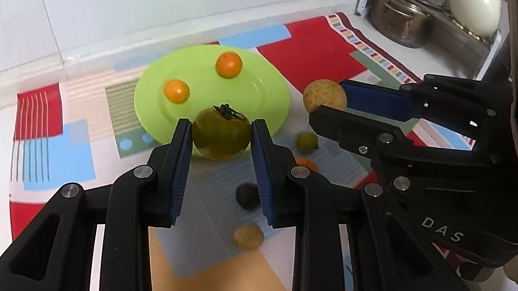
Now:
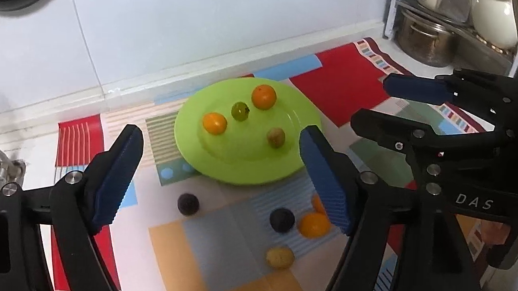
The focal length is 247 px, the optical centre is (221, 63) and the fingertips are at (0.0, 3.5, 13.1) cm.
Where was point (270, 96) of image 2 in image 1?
[235, 64]
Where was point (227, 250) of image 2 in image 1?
[190, 229]
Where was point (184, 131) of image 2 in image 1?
[145, 99]
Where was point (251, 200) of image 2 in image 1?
[215, 173]
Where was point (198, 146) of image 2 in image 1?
[158, 115]
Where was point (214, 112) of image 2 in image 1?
[176, 79]
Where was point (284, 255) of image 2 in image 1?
[252, 235]
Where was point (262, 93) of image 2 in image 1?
[227, 60]
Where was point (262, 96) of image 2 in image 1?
[227, 63]
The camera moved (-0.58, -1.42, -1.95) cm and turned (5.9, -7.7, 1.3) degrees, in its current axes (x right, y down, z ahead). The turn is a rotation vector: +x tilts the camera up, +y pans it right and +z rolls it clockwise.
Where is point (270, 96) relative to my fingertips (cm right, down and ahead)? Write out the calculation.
Match in image 1: (235, 64)
Lens distortion: small
With the camera's turn undone = (235, 64) rotated by (-5.9, 7.7, -1.3) degrees = (269, 89)
Disparity in y = 89 − 96 = -7 px, too small to triangulate
Estimated depth ≈ 38.3 cm
Right of the camera = (x − centre x) × depth ÷ focal length = (270 − 221) × 38.3 ÷ 247 = 7.6 cm
Down from the camera = (y − centre y) × depth ÷ focal length = (96 − 63) × 38.3 ÷ 247 = 5.1 cm
Offset = (right, down, depth) − fingertips = (7.6, 5.1, 38.3) − (0.0, 3.5, 13.1) = (7.6, 1.6, 25.2) cm
If I closed now, would that point be between the fingertips? no
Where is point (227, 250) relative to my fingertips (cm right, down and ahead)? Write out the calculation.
Match in image 1: (190, 229)
Lens distortion: too large to triangulate
Estimated depth ≈ 20.9 cm
Right of the camera ≈ 0.7 cm
Down from the camera ≈ 20.1 cm
Offset = (right, down, depth) − fingertips = (0.7, 20.1, 20.9) − (0.0, 3.5, 13.1) = (0.7, 16.6, 7.8) cm
If I closed now, would that point be between the fingertips? no
